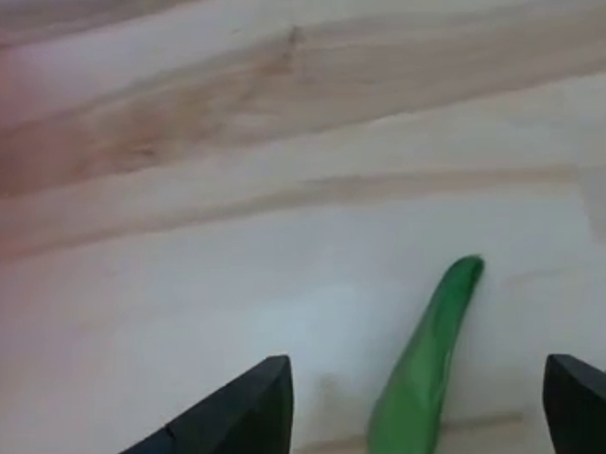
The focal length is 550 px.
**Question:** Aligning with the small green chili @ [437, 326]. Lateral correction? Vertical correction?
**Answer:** Right: 0.5 centimetres / up: 0.4 centimetres.

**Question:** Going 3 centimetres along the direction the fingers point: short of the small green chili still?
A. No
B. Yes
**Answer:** A

